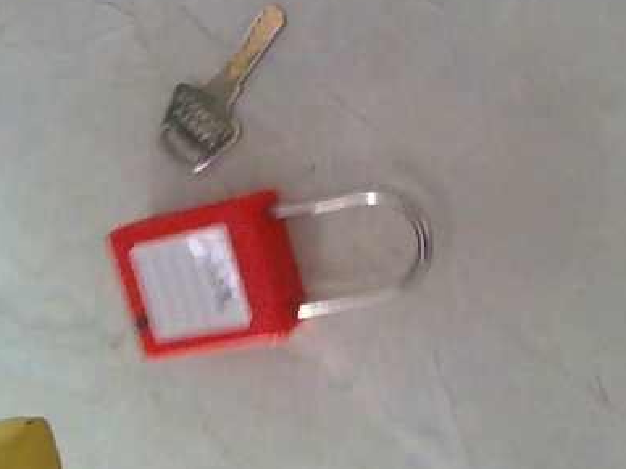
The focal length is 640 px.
Input: Is the padlock at pixel column 210, row 282 closer to the image's left edge than to its right edge?
A) yes B) no
Output: A
Input: In top-left-origin pixel coordinates, is the y of the padlock at pixel column 210, row 282 minus the y of the key at pixel column 221, row 100 negative or positive?
A) positive B) negative
Output: A
Input: If a gradient fades the image to black at its top edge, which of the key at pixel column 221, row 100 or the padlock at pixel column 210, row 282 would be dimmed more?
A) the padlock B) the key
Output: B
